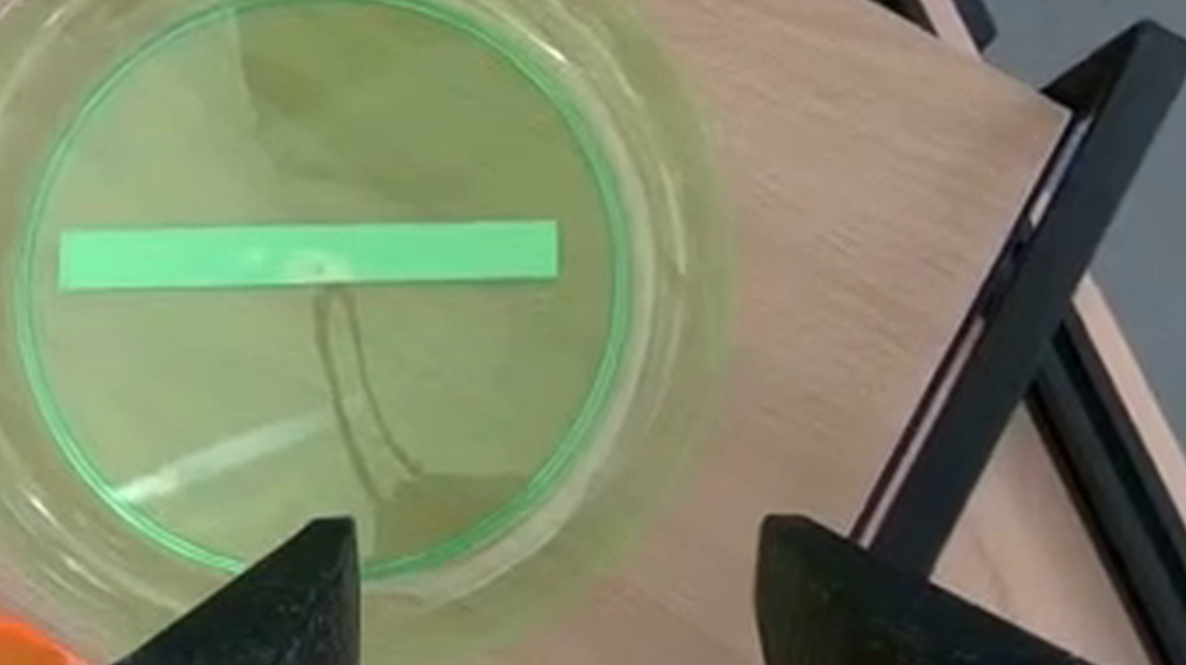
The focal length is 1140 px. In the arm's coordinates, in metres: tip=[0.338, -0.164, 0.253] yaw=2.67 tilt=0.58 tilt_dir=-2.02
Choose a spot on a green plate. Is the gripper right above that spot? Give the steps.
Green plate: at (313, 257)
Spot straight below the gripper: (524, 582)
Error right in the image ≈ -0.043 m
Error up in the image ≈ 0.066 m
Image right, in the arm's axes = (cos(yaw), sin(yaw)) = (cos(2.67), sin(2.67)) = (-0.891, 0.454)
Image up, in the arm's axes = (-sin(yaw), cos(yaw)) = (-0.454, -0.891)
Move = error right · image right + error up · image up = -0.043 · (-0.891, 0.454) + 0.066 · (-0.454, -0.891) = (0.008, -0.078) m
New position = tip + move = (0.338, -0.164) + (0.008, -0.078) = (0.346, -0.242) m
Length of the move = √(0.008² + (-0.078)²) = 0.078 m
Lined up (within 0.02 m)? 0.078 ≥ 0.02, so no
